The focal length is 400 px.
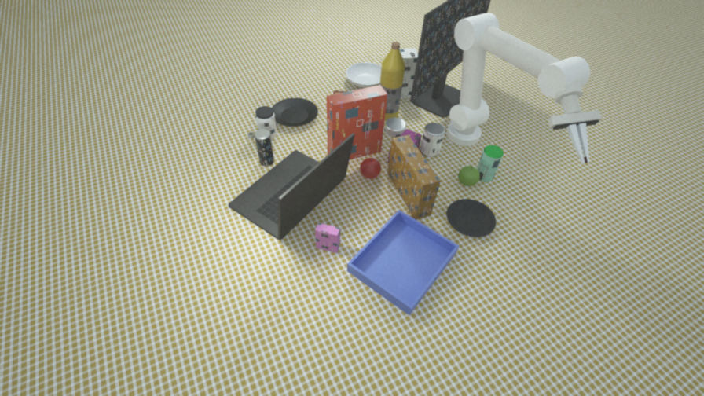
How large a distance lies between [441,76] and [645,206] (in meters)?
0.859

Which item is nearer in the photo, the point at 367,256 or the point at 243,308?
the point at 243,308

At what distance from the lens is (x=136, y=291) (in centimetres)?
110.3

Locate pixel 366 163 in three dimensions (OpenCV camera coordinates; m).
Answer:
(0.050, -0.119, 1.375)

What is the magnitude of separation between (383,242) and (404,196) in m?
0.190

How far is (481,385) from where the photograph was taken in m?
0.969

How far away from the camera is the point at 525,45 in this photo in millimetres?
1246

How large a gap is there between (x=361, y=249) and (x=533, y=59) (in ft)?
2.557

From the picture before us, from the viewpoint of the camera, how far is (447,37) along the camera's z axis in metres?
1.476

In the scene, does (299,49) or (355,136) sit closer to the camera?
(355,136)

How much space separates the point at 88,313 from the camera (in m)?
1.058

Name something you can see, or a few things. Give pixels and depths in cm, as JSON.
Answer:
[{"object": "jar", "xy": [266, 119], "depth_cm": 147.0}, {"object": "can", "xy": [394, 126], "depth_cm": 156.0}, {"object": "monitor", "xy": [441, 55], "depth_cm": 151.2}, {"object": "bottle", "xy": [393, 79], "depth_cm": 149.2}]

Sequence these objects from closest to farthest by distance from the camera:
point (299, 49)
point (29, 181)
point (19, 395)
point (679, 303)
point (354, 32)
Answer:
point (19, 395) < point (679, 303) < point (29, 181) < point (299, 49) < point (354, 32)

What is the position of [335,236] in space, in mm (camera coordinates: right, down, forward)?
(-46, 108, 1144)

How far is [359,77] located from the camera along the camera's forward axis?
1.839 metres

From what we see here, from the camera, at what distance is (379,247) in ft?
4.013

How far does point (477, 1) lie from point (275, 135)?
0.922 m

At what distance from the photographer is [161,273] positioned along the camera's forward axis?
1144 millimetres
